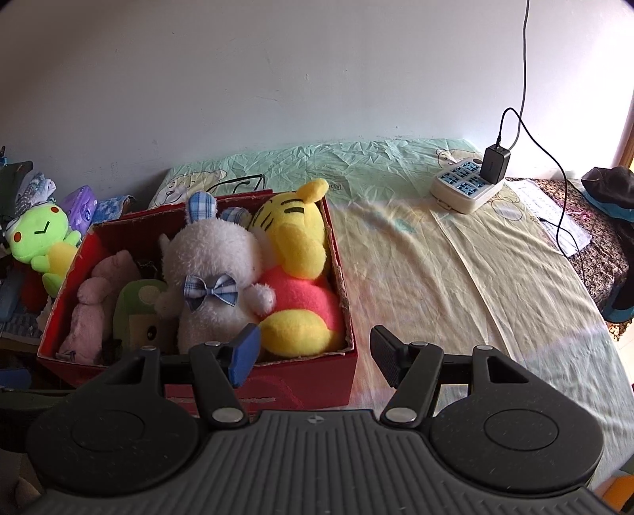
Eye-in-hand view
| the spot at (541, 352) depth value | 28.4cm |
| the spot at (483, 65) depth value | 52.7cm |
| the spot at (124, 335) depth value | 23.2cm |
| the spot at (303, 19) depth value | 45.0cm |
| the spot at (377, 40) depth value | 49.4cm |
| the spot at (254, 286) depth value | 21.6cm |
